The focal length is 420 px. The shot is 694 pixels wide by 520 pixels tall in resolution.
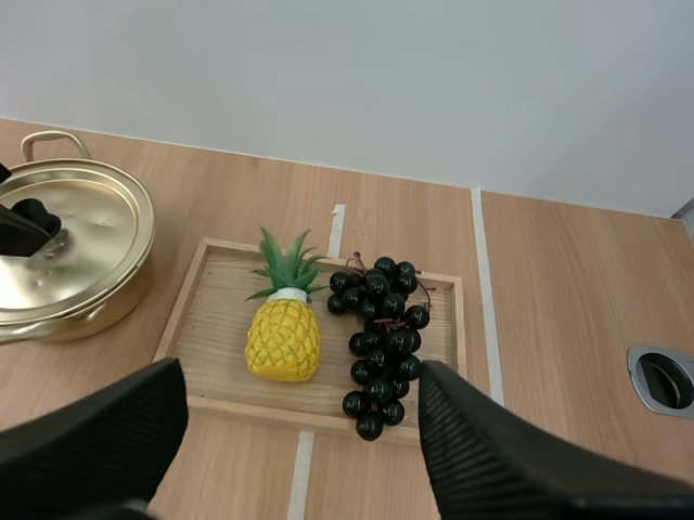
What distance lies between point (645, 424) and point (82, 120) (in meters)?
0.678

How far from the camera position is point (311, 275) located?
0.354 metres

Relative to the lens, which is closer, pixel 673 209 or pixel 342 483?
pixel 342 483

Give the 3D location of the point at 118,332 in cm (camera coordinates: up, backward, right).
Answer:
(-6.1, -37.4, -20.7)

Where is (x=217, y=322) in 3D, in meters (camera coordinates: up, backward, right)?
(-0.053, -0.380, -0.120)

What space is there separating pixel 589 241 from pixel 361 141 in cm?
29.4

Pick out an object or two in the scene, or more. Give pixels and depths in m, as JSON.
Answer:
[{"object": "grapes", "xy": [380, 337], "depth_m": 0.346}]

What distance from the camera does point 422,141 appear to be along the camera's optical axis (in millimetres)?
474

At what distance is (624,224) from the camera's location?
0.518 metres

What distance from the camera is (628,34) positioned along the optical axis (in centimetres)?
36.1

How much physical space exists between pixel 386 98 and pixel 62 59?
338mm

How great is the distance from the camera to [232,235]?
44.5 centimetres

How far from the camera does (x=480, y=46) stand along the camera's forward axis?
380 millimetres

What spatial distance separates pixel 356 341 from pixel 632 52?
357 millimetres

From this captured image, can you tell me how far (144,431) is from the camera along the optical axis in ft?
0.310

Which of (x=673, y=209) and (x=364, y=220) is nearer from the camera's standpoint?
(x=364, y=220)

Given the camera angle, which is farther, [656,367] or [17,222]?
[656,367]

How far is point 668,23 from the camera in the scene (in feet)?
1.153
